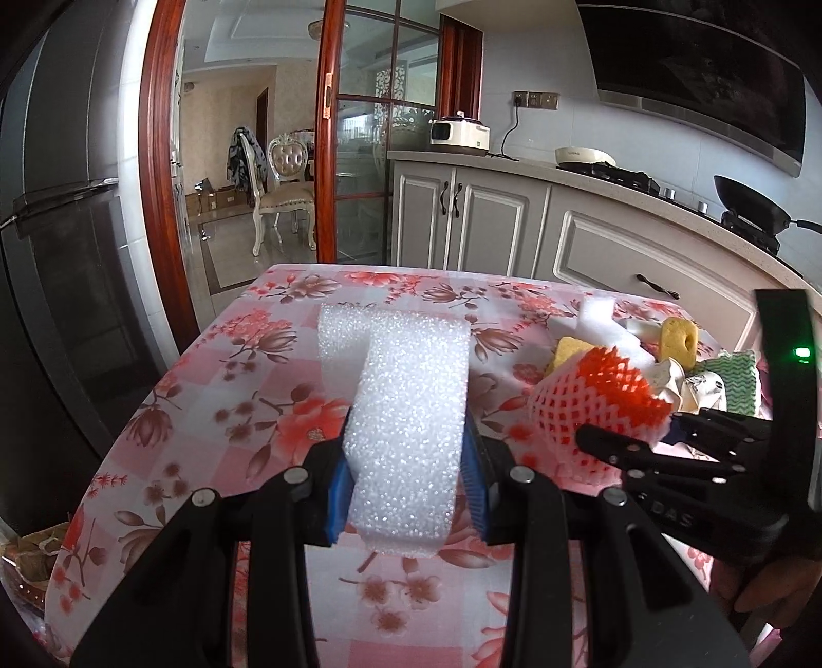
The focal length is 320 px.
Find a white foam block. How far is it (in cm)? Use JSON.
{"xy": [404, 432], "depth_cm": 9.0}
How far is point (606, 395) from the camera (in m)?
0.16
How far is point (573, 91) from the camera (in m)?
0.95
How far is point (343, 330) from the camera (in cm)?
12.2
